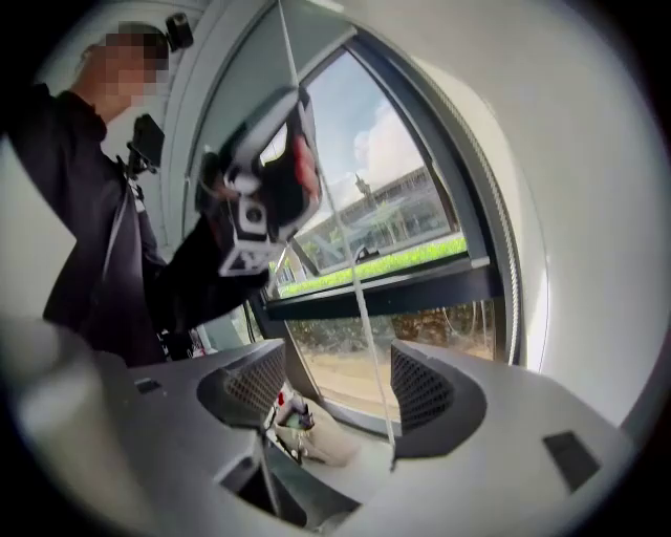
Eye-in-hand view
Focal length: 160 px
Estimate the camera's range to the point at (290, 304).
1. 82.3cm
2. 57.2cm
2. 57.2cm
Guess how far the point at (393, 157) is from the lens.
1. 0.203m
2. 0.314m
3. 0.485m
3. 0.485m
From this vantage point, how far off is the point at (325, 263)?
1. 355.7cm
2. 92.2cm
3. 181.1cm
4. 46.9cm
2. 92.2cm
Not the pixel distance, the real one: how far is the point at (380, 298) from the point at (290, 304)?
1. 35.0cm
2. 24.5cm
1. 35.0cm
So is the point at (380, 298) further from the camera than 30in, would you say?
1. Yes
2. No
2. No
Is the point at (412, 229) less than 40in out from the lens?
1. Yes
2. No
1. Yes
